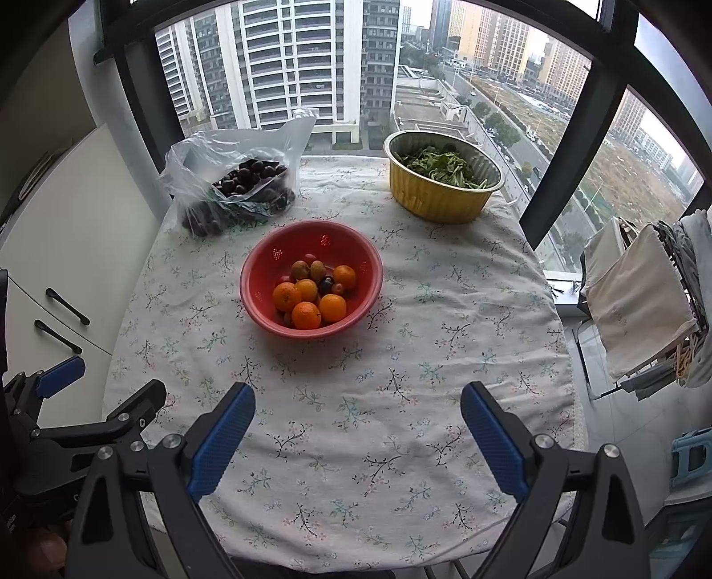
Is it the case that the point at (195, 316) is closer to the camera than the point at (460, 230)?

Yes.

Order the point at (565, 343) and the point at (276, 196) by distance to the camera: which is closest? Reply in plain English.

The point at (565, 343).

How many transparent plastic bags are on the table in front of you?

Just one

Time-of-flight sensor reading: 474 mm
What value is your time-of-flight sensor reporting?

474 mm

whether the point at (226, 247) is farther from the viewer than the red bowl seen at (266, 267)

Yes.

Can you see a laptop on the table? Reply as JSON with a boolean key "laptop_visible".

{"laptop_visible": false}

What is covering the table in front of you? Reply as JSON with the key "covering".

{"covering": "a pale tablecloth with a pattern of small sprigs"}

